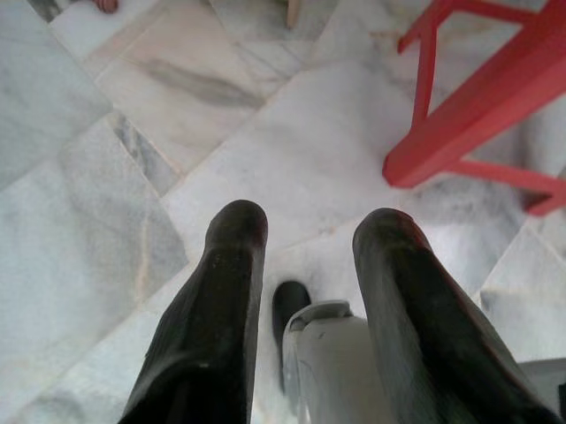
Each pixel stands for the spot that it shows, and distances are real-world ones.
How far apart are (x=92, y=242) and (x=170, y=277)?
15.2 centimetres

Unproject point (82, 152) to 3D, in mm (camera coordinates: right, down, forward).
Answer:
(-370, -106, 663)

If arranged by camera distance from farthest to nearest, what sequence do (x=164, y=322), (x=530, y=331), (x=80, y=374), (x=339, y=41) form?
(x=339, y=41), (x=530, y=331), (x=80, y=374), (x=164, y=322)

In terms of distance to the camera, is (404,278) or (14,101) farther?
(14,101)

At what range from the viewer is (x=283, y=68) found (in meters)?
0.720

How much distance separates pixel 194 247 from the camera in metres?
0.635

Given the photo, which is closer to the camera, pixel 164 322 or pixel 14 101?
pixel 164 322

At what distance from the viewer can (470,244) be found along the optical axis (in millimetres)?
673

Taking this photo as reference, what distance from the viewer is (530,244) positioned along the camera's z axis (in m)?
0.682

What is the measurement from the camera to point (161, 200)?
2.134 ft

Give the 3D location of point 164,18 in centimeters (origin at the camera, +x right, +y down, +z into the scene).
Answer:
(-24.2, -38.9, 73.0)

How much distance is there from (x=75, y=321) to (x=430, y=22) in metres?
0.806

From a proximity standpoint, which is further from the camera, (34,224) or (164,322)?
(34,224)

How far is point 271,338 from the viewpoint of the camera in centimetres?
61.0

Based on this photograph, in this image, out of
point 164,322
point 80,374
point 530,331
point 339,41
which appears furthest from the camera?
point 339,41

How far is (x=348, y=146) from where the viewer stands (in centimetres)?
69.4

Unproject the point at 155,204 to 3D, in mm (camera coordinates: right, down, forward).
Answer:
(-231, -10, 649)

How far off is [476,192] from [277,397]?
0.527 m

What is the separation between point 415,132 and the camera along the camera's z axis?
583 mm

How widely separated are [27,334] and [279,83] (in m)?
0.630

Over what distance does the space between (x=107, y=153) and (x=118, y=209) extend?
11.1cm

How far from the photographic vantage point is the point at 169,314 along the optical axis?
0.212ft

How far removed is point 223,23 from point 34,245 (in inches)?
21.73
